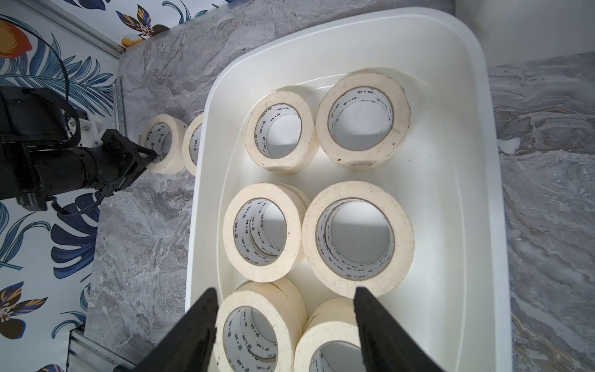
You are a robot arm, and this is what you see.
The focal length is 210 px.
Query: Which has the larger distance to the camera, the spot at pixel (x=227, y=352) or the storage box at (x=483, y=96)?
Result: spot at pixel (x=227, y=352)
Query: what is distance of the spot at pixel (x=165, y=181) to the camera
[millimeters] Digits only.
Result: 449
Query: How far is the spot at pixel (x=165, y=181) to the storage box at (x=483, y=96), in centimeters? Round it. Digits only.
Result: 51
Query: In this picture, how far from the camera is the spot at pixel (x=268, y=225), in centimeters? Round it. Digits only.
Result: 35
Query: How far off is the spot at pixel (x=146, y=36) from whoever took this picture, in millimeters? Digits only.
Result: 579
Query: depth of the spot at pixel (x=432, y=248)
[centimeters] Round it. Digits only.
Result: 25
